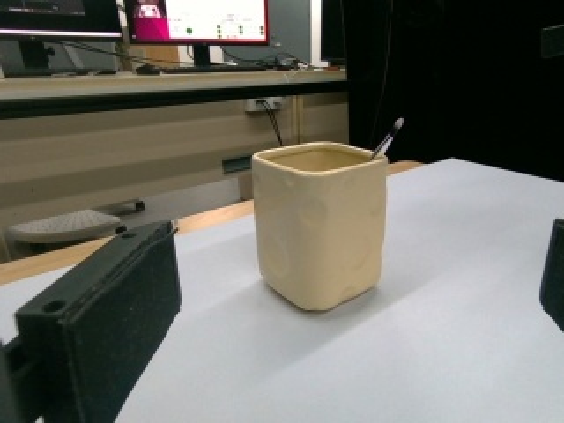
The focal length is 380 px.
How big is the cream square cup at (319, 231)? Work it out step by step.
Actual size ≈ 13.7 cm
Endpoints: (319, 141), (319, 309)
Size in pixels = 309 - 141 = 168 px
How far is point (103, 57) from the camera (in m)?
1.70
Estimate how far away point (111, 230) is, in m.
1.72
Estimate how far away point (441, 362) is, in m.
0.24
